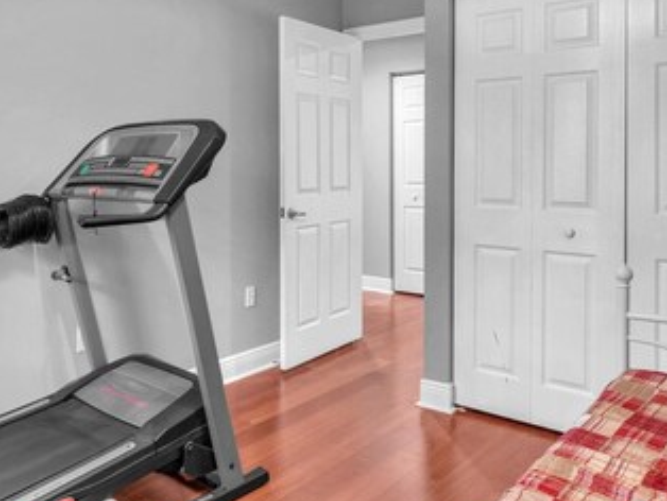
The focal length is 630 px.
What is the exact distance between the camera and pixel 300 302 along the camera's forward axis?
3.91 meters

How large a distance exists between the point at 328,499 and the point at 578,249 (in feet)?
4.92

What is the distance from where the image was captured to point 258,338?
12.8 ft

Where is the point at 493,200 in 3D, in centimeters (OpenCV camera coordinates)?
(76, -26, 311)

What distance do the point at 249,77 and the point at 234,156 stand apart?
0.49 metres

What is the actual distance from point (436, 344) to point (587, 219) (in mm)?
969

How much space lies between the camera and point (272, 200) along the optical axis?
12.8 ft

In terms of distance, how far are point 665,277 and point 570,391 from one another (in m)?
0.67

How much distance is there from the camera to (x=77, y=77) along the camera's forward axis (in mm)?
2762

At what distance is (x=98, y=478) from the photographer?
2.09 m

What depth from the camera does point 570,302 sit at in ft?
9.83

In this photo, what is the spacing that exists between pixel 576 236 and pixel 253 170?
5.90 ft

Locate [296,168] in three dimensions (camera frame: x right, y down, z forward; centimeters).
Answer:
(-23, -50, 374)

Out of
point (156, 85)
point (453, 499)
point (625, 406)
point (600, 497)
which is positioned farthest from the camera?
point (156, 85)

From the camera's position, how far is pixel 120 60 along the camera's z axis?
9.59 ft

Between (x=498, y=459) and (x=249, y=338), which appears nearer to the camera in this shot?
(x=498, y=459)

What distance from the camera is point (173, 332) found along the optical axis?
3391 mm

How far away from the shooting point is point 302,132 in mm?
3766

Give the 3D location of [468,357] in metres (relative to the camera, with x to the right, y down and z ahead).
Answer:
(0.65, 0.50, 3.30)

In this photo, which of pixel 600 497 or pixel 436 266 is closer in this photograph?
pixel 600 497

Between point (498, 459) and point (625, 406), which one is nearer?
point (625, 406)

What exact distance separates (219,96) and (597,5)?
77.1 inches

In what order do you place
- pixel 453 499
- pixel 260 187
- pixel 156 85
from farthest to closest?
1. pixel 260 187
2. pixel 156 85
3. pixel 453 499
